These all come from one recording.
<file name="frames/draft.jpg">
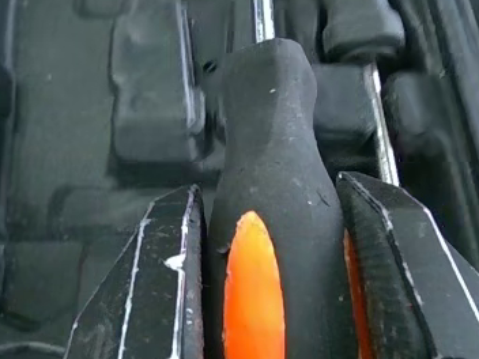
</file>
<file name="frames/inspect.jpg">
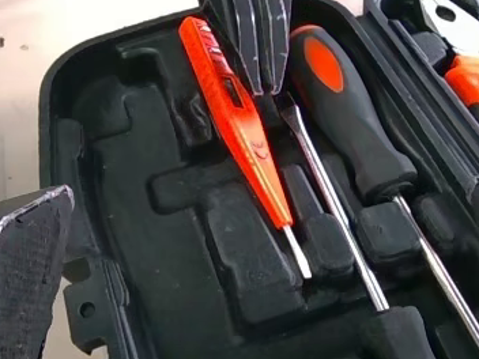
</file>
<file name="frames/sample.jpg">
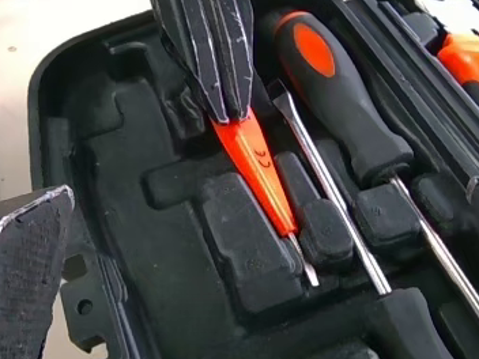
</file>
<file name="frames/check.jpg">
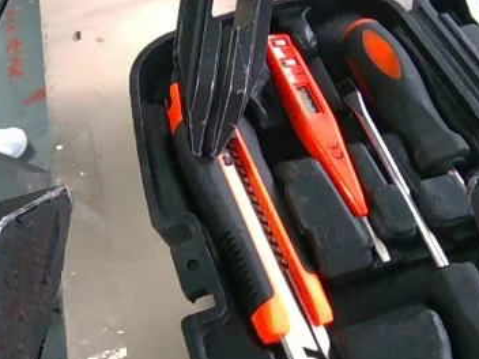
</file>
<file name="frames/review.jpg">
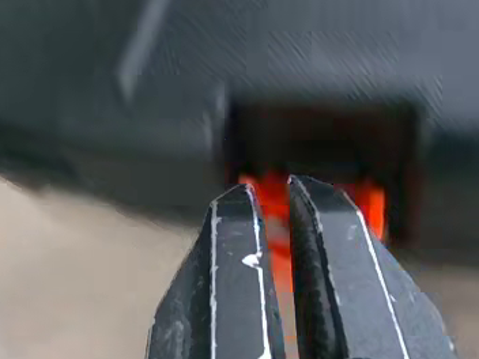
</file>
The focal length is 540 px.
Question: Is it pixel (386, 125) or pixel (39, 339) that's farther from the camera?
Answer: pixel (39, 339)

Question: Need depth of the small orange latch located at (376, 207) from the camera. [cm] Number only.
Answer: 10.8

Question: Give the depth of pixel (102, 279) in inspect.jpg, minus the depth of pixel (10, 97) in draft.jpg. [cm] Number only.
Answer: 2.5

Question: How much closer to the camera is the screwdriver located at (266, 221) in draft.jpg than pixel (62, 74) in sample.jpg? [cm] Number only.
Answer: 13.4

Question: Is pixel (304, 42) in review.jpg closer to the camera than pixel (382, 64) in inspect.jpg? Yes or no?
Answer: Yes.

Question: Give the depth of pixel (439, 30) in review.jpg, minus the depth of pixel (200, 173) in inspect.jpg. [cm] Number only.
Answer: -10.5

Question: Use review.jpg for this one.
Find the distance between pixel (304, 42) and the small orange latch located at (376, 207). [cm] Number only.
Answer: 3.6

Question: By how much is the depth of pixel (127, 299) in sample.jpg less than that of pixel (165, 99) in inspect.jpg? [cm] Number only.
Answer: 5.4

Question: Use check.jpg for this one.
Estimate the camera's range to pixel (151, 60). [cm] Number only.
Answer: 24.2

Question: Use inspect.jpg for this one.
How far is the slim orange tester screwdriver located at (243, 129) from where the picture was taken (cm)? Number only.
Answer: 19.4

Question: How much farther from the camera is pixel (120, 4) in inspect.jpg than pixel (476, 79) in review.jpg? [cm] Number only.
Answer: 18.0

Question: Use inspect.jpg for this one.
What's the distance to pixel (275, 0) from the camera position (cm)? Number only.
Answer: 19.2

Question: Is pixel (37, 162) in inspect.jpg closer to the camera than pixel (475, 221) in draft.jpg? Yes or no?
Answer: No.

